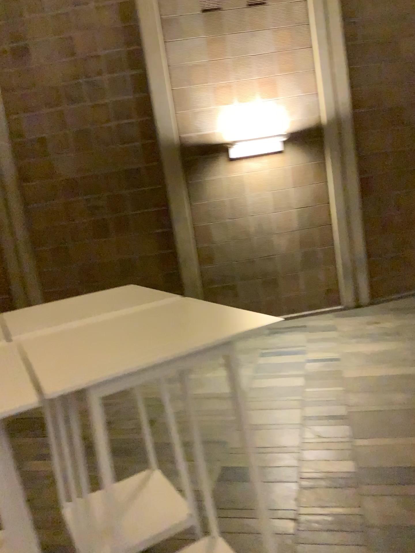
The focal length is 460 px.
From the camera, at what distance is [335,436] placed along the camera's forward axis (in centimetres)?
277

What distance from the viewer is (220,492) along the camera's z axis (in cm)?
238

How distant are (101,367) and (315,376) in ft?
9.65

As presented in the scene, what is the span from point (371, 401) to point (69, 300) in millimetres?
2243

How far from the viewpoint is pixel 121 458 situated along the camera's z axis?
113 inches

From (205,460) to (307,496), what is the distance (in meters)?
0.64

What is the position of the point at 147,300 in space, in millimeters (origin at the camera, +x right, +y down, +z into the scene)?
(-215, 108, 1661)

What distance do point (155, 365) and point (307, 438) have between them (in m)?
2.02

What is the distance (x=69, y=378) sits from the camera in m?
0.99

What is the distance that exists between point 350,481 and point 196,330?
163 centimetres

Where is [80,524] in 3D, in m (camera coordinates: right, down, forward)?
(-0.53, 1.06, 1.91)

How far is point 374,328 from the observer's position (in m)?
4.71

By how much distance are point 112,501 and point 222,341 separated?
1254mm

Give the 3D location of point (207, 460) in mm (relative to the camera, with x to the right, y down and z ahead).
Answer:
(6, 1100, 2660)

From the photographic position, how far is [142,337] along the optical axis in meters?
1.24

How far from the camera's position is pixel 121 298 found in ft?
5.85

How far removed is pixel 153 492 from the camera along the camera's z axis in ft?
6.47

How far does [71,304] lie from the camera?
1.78m
